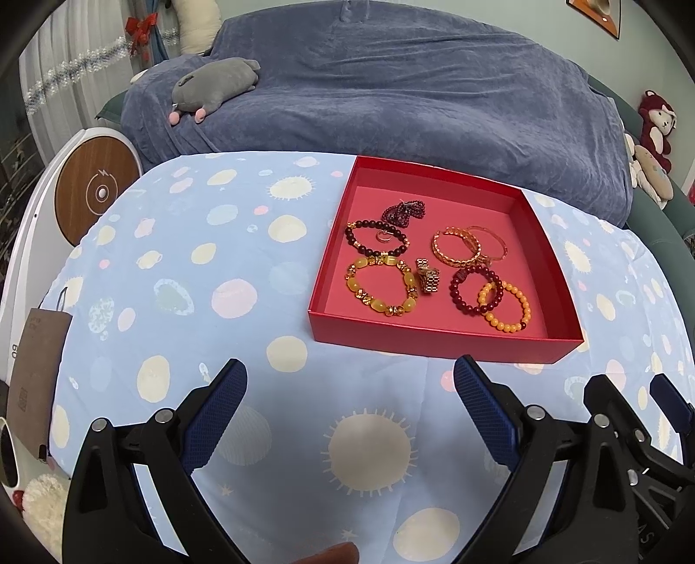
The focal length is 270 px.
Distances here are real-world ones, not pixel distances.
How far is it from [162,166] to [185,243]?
32.0cm

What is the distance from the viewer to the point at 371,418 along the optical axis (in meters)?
0.181

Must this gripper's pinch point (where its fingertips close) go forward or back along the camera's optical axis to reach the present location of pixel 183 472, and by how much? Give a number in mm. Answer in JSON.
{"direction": "back", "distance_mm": 91}

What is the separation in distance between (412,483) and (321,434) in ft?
0.256

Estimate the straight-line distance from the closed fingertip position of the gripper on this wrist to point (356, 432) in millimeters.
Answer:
88

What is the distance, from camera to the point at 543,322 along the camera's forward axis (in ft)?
0.751

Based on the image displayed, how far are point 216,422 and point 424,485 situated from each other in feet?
0.527

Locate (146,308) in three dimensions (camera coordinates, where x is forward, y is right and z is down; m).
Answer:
(0.230, -0.220, 0.029)

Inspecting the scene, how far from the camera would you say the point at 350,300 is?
24.5 cm

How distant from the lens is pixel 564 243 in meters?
0.315

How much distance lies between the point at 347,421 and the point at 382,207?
0.255 meters

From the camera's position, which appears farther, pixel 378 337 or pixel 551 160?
pixel 551 160

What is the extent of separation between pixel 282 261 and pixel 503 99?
3.883 ft

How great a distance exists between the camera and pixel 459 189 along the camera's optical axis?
33.2 centimetres

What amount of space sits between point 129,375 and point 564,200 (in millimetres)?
1219

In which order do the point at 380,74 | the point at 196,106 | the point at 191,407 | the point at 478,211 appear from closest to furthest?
the point at 191,407 < the point at 478,211 < the point at 196,106 < the point at 380,74

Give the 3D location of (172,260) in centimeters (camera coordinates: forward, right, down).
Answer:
(27.3, -21.2, -2.7)

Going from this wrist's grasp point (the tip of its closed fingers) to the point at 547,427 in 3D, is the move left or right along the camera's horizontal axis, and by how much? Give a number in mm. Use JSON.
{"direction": "right", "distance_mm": 62}

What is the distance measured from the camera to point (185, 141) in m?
0.771

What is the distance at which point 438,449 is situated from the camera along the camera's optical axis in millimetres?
165

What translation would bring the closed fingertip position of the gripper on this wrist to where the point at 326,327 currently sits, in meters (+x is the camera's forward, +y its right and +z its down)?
(0.064, -0.016, -0.001)

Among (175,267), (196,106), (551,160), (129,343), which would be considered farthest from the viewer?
(196,106)

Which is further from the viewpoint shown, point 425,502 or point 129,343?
point 129,343

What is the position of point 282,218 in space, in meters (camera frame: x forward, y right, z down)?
(0.318, -0.081, -0.079)

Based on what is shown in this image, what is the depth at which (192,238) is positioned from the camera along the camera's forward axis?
29.5 cm

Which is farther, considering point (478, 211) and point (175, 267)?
point (478, 211)

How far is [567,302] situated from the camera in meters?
0.195
